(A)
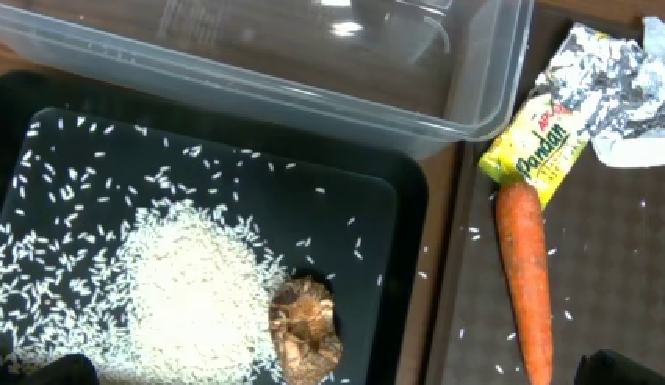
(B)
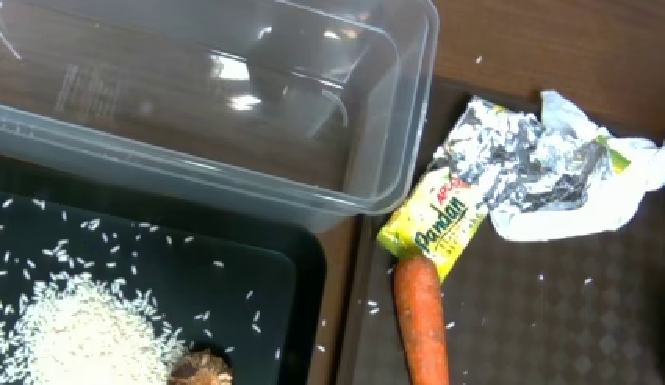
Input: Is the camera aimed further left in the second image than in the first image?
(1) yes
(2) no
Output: (2) no
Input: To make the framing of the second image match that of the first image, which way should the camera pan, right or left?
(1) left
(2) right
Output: (1) left
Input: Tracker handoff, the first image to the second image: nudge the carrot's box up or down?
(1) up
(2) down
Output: (2) down
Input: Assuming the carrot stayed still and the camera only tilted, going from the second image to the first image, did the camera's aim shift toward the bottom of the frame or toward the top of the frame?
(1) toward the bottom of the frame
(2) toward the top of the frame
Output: (1) toward the bottom of the frame
